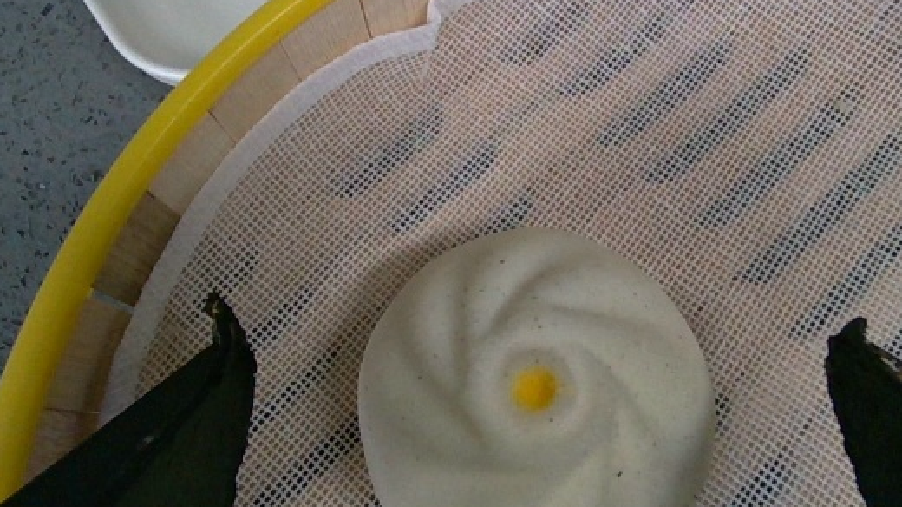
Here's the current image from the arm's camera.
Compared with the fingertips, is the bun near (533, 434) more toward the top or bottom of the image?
bottom
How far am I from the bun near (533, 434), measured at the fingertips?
approximately 1.2 cm
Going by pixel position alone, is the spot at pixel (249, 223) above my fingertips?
yes
